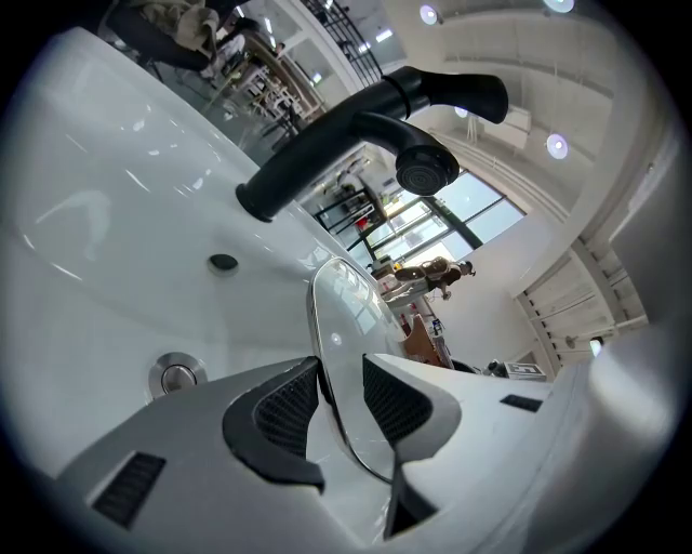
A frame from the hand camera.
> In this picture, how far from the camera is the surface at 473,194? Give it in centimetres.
379.5
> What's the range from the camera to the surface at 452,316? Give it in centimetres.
293.0
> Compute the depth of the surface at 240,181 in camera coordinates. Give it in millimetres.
127
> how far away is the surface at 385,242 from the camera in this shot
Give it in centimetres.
484.4
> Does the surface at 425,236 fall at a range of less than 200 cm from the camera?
No
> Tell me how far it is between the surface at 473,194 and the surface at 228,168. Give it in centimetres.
593.0
